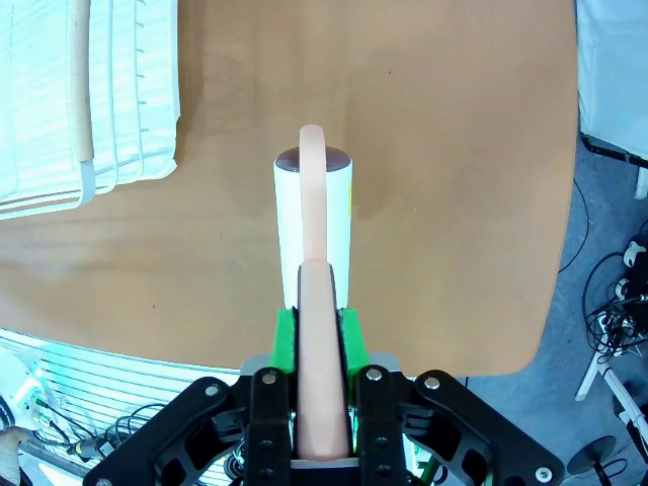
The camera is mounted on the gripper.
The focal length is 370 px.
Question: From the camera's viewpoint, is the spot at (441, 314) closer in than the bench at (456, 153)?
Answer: nope

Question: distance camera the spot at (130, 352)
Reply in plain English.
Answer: I'd say 0.449 m.

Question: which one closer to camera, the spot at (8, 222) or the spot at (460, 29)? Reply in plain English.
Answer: I'd say the spot at (460, 29).

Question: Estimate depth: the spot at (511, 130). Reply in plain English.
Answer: About 0.310 m.

